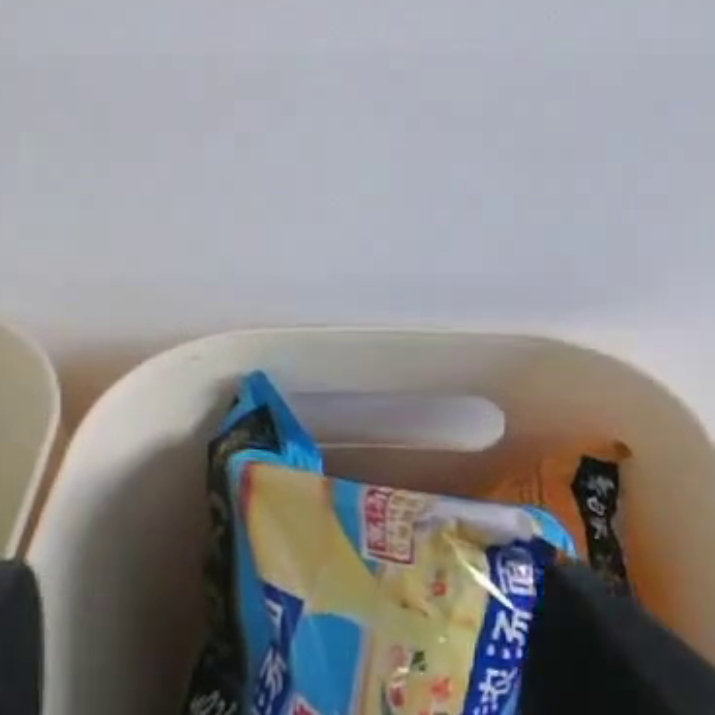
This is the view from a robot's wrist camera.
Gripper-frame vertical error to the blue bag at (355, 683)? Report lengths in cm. 6.7 cm down.
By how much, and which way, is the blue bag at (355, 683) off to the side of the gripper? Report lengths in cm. 1.5 cm to the right.
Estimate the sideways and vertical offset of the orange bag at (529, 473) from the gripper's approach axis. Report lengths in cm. 7.6 cm to the right; 6.2 cm down.
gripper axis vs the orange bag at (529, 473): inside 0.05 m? No.
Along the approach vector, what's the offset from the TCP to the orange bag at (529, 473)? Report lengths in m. 0.164 m.
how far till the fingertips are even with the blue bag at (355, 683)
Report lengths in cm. 7.3 cm.
